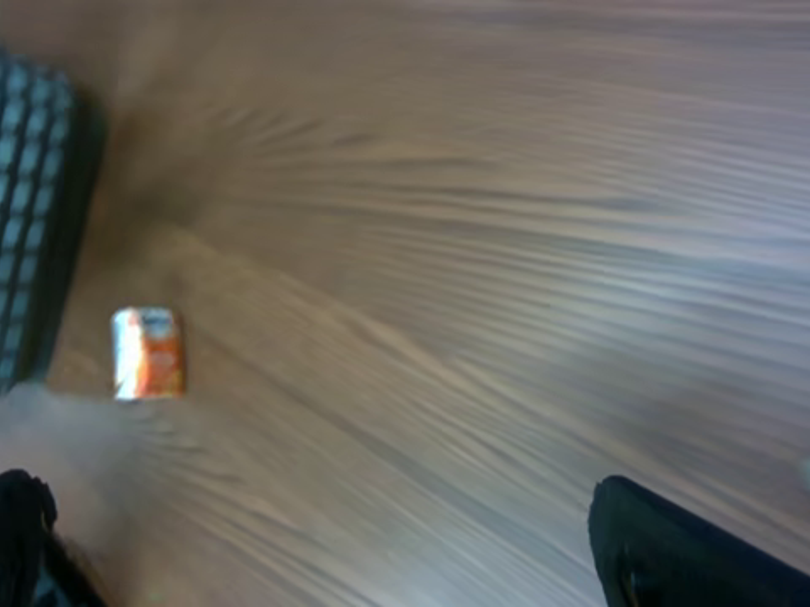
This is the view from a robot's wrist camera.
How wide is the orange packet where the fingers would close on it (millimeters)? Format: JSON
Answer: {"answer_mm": 53}
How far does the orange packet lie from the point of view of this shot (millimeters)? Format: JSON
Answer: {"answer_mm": 447}
